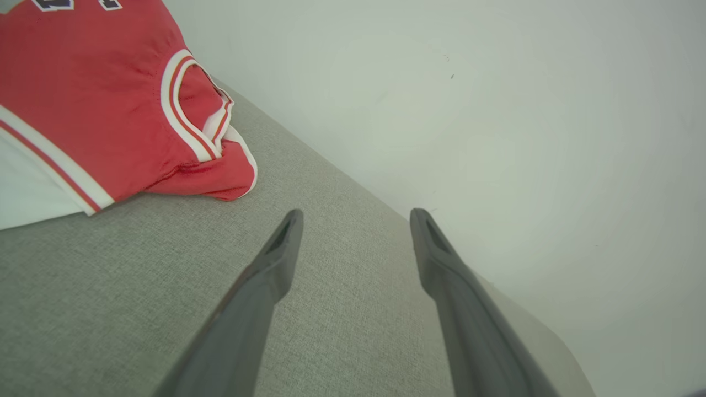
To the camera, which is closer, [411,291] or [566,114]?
[411,291]

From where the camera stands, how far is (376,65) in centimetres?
53.8

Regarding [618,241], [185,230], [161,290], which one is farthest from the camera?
[618,241]

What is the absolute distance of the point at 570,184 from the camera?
1.979ft

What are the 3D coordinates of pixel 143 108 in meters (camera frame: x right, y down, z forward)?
(-0.169, -0.082, 0.206)

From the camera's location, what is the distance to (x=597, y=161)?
57.5 cm

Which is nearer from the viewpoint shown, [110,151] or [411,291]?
[110,151]

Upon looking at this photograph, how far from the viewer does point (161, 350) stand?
0.154 m

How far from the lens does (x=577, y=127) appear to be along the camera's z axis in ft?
1.802

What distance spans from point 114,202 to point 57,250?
4.2 centimetres

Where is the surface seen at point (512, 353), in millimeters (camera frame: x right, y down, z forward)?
(34, 31, 57)

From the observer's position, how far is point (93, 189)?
0.171 metres

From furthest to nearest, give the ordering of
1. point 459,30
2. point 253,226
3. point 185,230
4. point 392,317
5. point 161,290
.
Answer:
point 459,30
point 392,317
point 253,226
point 185,230
point 161,290

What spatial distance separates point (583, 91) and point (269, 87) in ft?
2.131

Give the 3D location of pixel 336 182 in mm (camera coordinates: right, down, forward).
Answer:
(-29, -46, 426)

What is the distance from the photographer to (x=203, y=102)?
10.39 inches

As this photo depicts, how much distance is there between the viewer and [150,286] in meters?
0.170

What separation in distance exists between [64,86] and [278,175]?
197 millimetres

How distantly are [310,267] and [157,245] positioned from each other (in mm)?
125

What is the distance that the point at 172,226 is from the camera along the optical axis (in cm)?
20.4

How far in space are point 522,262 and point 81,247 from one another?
83.7 centimetres

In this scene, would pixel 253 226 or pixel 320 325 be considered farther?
pixel 253 226

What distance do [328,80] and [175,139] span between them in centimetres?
42.2
